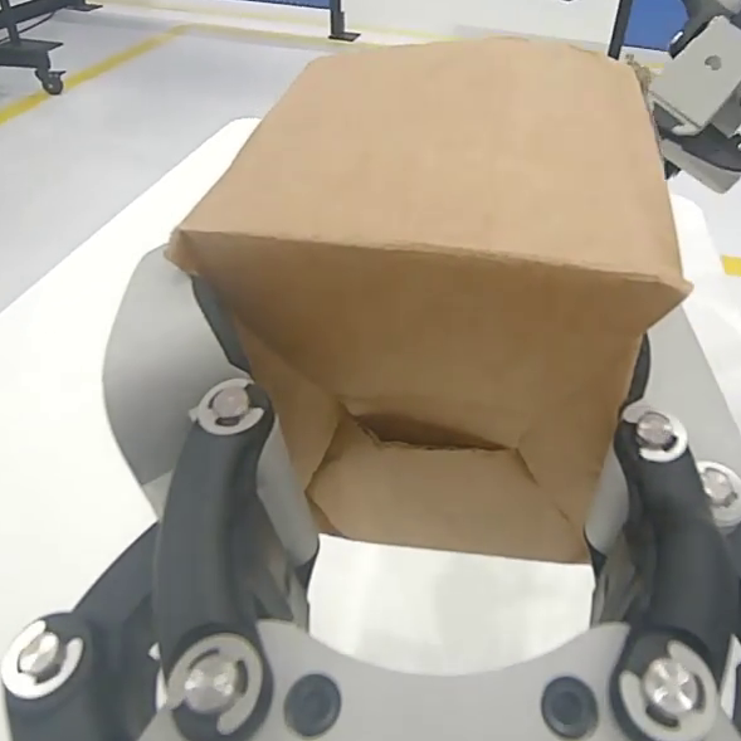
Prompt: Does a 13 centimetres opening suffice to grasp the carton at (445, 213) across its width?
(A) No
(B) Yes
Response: B

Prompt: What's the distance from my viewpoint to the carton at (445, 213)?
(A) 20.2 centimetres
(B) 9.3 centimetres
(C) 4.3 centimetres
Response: B

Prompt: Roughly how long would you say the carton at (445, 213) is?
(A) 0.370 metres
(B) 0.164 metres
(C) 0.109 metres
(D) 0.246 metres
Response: C

